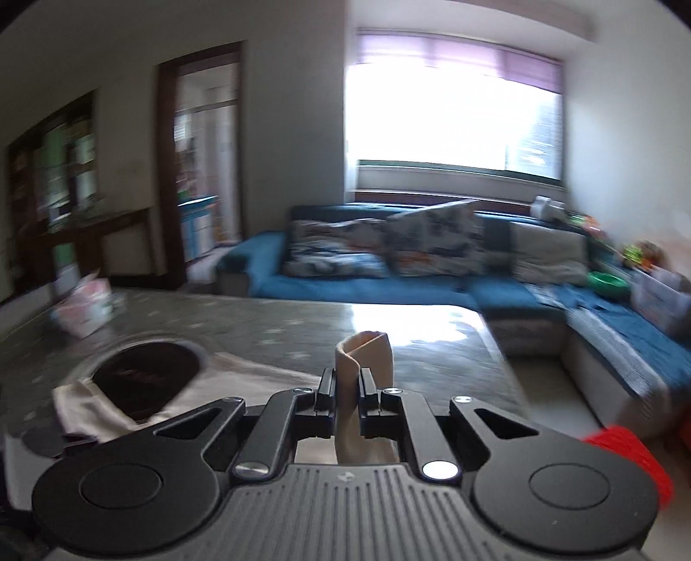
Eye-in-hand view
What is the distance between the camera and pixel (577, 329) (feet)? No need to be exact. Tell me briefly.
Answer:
Approximately 4 ft.
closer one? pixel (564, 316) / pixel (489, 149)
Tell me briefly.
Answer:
That would be pixel (564, 316).
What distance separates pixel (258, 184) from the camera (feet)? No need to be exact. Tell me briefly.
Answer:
Roughly 7 ft from the viewpoint.
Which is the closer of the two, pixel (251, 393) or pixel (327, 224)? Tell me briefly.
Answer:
It looks like pixel (251, 393) is nearer.
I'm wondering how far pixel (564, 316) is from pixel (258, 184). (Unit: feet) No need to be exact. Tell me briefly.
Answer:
Straight line: 7 ft.
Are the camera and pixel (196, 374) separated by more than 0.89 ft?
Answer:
Yes
